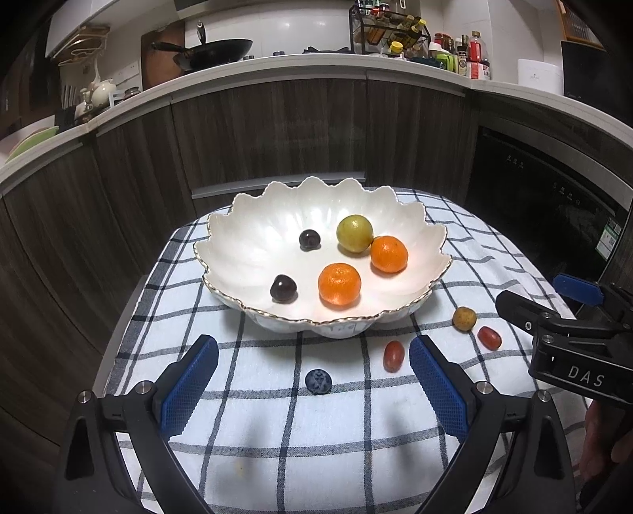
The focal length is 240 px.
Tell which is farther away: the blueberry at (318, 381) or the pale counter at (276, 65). the pale counter
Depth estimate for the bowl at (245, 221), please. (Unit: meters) 0.332 meters
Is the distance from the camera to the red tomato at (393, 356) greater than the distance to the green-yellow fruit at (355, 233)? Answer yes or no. no
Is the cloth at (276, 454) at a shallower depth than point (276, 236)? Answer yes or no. yes
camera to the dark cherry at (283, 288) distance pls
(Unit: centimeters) 25.0 centimeters
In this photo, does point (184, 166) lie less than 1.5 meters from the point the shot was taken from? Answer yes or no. yes
